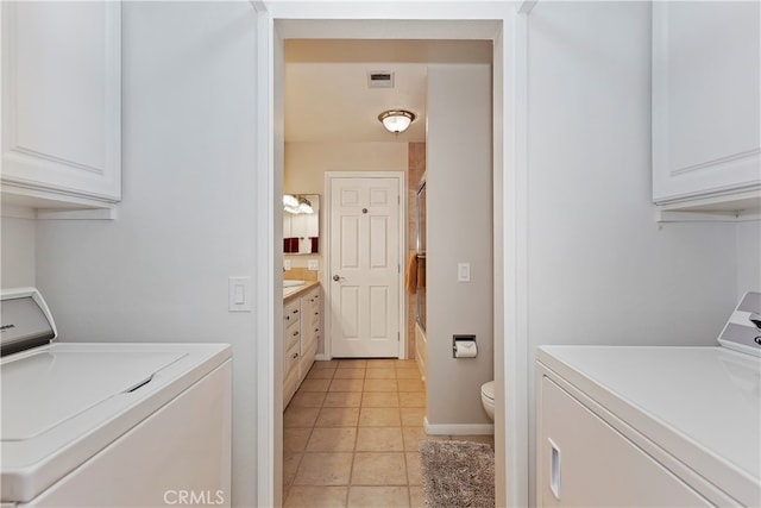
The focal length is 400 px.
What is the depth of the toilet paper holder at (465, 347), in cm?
259.6
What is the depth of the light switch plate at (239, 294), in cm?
143.7
